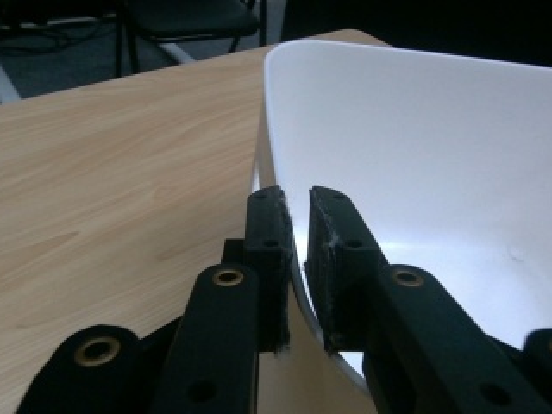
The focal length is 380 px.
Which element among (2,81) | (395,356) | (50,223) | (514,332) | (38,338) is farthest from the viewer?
(2,81)

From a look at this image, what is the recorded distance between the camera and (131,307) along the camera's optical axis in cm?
23.2

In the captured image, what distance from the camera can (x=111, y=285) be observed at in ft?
0.789

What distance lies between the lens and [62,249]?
0.254m

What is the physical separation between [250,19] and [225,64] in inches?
27.14

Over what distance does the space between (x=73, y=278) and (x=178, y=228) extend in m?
0.079

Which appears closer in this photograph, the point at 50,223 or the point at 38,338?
the point at 38,338

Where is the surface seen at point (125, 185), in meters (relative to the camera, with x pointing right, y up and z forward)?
(-0.126, 0.018, 0.307)

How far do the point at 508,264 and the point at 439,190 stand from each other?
0.258ft

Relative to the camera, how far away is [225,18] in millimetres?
1065

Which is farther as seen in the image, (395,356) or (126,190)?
(126,190)

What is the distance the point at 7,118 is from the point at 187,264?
0.802 feet

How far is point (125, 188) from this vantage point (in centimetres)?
30.4

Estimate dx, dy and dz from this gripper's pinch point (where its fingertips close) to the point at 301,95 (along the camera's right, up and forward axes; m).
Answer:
(0.009, 0.069, 0.094)

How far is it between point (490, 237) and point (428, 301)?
25.3cm

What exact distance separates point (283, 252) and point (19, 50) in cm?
198.5

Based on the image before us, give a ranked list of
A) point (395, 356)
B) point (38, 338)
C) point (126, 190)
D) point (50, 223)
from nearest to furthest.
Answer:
point (395, 356) → point (38, 338) → point (50, 223) → point (126, 190)

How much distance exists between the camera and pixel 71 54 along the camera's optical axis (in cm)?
161.6

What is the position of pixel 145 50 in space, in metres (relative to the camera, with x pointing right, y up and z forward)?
(-0.603, 0.722, 1.704)

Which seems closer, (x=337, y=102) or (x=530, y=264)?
(x=337, y=102)

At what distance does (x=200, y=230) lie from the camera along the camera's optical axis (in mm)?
286

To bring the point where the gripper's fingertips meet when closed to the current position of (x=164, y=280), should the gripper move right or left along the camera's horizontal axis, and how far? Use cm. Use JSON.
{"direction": "left", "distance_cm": 8.0}

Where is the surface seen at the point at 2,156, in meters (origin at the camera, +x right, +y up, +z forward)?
(-0.233, 0.043, 0.308)

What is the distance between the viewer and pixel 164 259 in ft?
0.859

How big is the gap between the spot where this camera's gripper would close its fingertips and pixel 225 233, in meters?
0.180

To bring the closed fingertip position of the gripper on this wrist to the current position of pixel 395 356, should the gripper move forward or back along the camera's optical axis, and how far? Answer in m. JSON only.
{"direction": "back", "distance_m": 0.047}

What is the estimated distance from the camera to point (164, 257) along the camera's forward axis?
0.861ft
